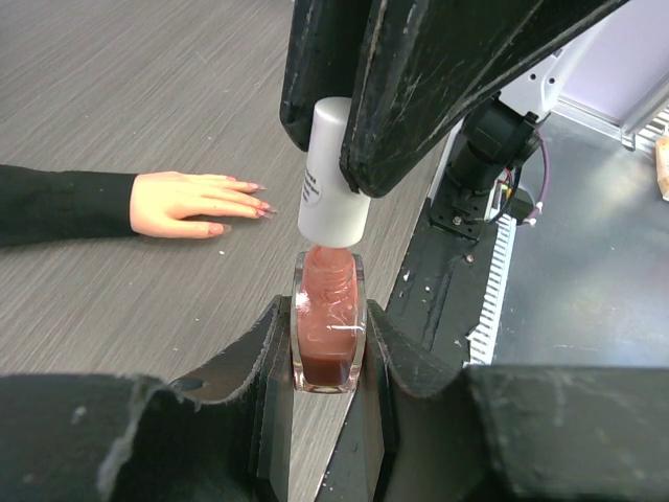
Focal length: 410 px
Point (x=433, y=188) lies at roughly 56.0 cm from the camera.
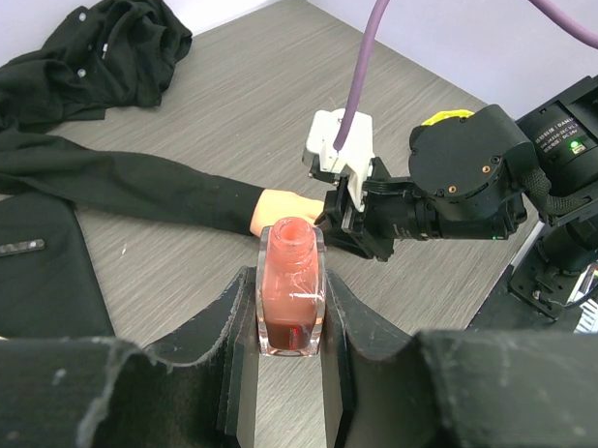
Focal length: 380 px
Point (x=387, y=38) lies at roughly 82.9 cm from the camera.
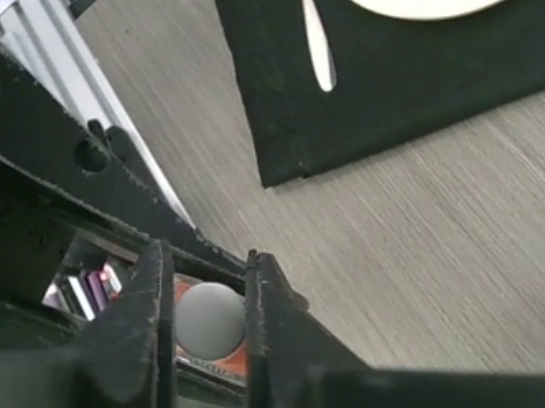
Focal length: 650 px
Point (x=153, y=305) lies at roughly 10.3 cm from the camera.
